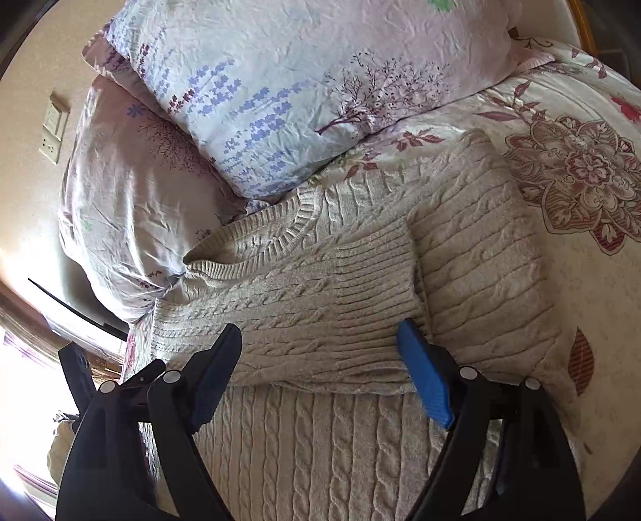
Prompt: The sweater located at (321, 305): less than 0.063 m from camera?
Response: no

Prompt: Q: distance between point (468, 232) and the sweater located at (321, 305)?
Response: The straight-line distance between point (468, 232) and the sweater located at (321, 305) is 0.092 m.

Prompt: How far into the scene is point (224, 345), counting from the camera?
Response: The estimated depth of point (224, 345) from the camera is 0.094 m.

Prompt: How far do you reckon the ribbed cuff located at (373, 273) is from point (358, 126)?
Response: The Euclidean distance from the ribbed cuff located at (373, 273) to point (358, 126) measures 0.151 m.

